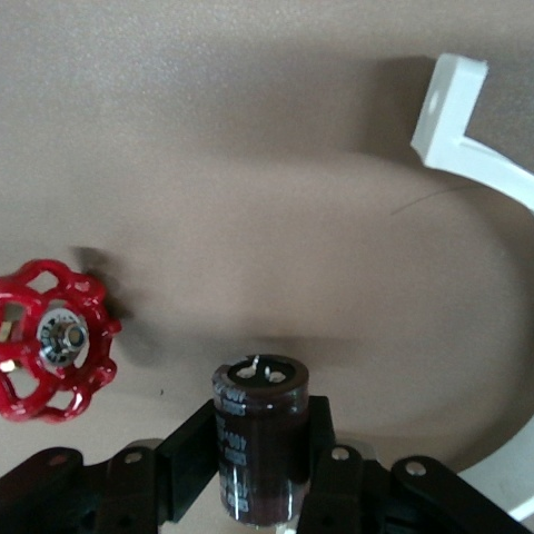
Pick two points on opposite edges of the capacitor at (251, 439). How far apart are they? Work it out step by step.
True size ≈ 2.8 cm
Opposite edges: (217, 440), (308, 439)
Size in pixels = √((308 - 217)² + (440 - 439)²) = 91 px
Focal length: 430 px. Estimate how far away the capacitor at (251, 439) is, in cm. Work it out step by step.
Distance from the camera = focal length × true size / size in pixels = 430 × 2.8 / 91 = 13.2 cm
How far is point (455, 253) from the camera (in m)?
0.14
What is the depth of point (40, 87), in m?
0.13
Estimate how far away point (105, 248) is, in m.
0.15
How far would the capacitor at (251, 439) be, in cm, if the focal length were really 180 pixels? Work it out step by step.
Distance from the camera = focal length × true size / size in pixels = 180 × 2.8 / 91 = 5.5 cm
